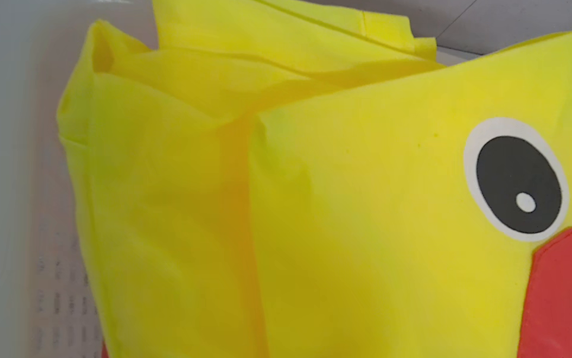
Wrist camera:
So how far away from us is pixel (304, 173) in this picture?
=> around 12.8 cm
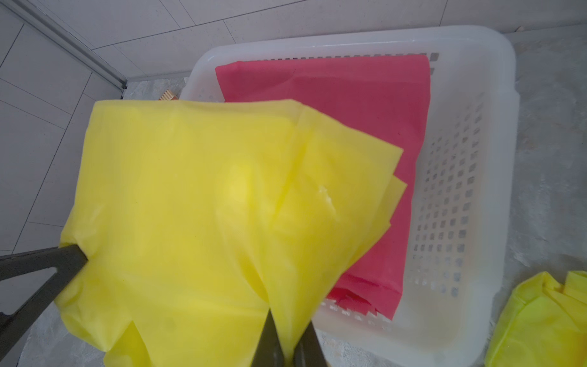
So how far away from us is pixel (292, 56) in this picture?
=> around 27.1 cm
